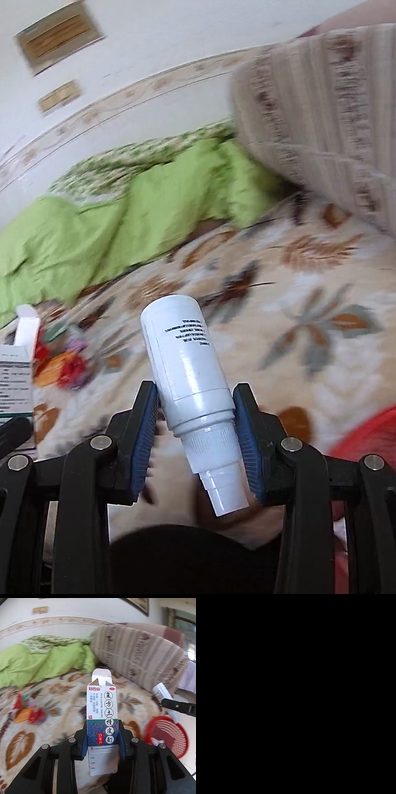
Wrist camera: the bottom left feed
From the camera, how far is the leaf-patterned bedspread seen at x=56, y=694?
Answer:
Roughly 45.5 cm.
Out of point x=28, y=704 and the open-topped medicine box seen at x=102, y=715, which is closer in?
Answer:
the open-topped medicine box seen at x=102, y=715
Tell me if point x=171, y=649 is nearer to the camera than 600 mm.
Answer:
yep
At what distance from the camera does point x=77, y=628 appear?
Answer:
That's 87.6 cm.
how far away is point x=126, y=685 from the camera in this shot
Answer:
Depth: 57.5 cm.
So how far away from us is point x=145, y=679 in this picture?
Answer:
It's roughly 48.6 cm from the lens.
